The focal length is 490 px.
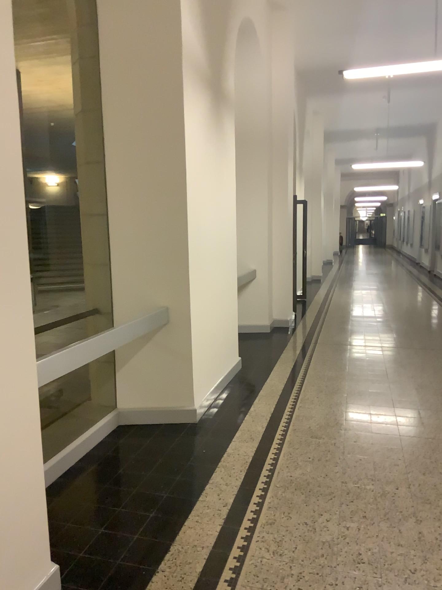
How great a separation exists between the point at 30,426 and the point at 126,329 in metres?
1.24

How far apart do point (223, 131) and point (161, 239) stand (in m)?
1.65

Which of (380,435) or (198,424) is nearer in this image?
(380,435)

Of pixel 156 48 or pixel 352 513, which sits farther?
pixel 156 48

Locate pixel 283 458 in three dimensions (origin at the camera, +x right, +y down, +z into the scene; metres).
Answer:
(0.43, 1.15, 3.31)

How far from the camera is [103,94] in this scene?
3.67 meters

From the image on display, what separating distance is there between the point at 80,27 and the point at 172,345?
256 centimetres

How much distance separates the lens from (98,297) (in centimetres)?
398

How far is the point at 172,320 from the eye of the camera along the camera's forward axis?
3.93m

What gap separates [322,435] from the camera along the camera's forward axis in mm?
3643

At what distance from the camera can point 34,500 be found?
2.02 meters

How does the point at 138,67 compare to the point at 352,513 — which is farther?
the point at 138,67

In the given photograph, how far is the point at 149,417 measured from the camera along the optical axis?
3965mm

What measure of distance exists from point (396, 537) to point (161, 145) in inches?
117

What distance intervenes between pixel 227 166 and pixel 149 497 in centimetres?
331

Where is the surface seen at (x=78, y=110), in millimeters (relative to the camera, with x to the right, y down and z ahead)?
(-1090, -1366, 3754)

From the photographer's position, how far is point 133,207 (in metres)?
3.78

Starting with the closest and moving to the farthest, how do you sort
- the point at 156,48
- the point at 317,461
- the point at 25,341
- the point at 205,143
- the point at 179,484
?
the point at 25,341 → the point at 179,484 → the point at 317,461 → the point at 156,48 → the point at 205,143

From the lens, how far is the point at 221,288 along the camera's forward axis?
4910mm

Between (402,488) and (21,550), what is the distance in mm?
2110

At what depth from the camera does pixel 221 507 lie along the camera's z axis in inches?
108

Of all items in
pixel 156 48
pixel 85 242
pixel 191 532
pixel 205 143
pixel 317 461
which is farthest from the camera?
pixel 205 143

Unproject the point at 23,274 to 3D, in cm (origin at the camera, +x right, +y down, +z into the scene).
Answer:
(-77, -6, 191)
